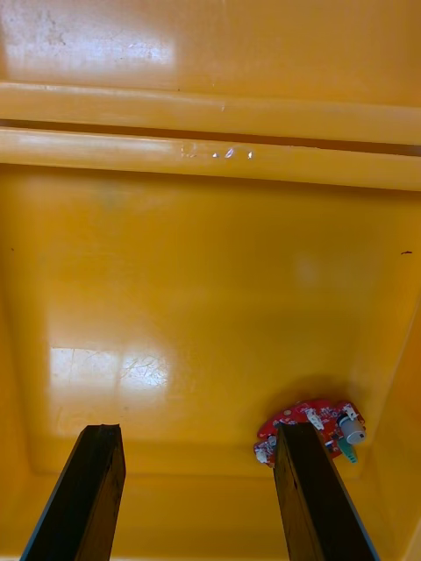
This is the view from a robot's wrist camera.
Is the distance from the camera to the spot at pixel (x=238, y=393) greater than the distance to the spot at pixel (x=63, y=124)?
yes
So how far away from us is the spot at pixel (x=272, y=394) in this picture? Use a full sentence.
The camera depth at the spot at pixel (x=272, y=394) is 0.278 metres.
How much farther from the camera is the spot at pixel (x=267, y=501) than the spot at pixel (x=275, y=132)? Use a full sentence.
The distance from the camera to the spot at pixel (x=267, y=501) exceeds that to the spot at pixel (x=275, y=132) by 0.149 metres.
Work out how far the spot at pixel (x=207, y=223) is from the spot at pixel (x=275, y=132). Use a full sentence.
distance from the spot at pixel (x=207, y=223) to the spot at pixel (x=275, y=132) is roughly 0.087 metres
What distance separates the spot at pixel (x=63, y=124) from the spot at pixel (x=272, y=394)? Use a full sentence.
The Euclidean distance from the spot at pixel (x=63, y=124) to the spot at pixel (x=272, y=394) measures 0.239 metres.
